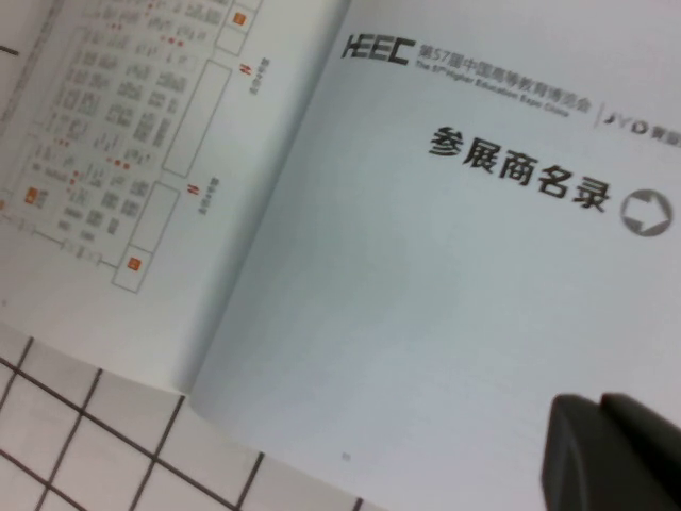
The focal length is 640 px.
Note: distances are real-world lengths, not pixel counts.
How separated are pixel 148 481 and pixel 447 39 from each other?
241mm

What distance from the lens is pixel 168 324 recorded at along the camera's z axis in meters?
0.304

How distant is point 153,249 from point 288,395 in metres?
0.096

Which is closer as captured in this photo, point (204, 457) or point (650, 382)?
point (650, 382)

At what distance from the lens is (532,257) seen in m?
0.260

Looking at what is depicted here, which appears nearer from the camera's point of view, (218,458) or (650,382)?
(650,382)

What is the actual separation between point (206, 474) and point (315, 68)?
19.6 cm

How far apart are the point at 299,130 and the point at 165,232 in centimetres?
7.9

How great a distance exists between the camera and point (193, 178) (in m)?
0.304

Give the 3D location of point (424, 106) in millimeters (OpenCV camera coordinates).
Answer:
(37, -70, 279)

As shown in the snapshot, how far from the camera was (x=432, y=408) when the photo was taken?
0.255 m

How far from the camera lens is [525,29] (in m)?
0.277

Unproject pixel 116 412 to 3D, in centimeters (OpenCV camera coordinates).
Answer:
(-10.7, 6.9, 31.3)

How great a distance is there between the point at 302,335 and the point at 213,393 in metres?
0.047

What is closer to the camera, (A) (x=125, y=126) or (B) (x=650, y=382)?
(B) (x=650, y=382)

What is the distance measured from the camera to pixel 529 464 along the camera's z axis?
24.6 cm

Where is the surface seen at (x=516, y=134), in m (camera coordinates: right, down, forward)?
(0.073, -0.056, 0.267)

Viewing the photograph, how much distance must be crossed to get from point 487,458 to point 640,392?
6.1 cm

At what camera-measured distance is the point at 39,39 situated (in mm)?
370

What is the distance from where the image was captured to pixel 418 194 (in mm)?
275

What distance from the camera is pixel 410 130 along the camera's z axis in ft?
0.917
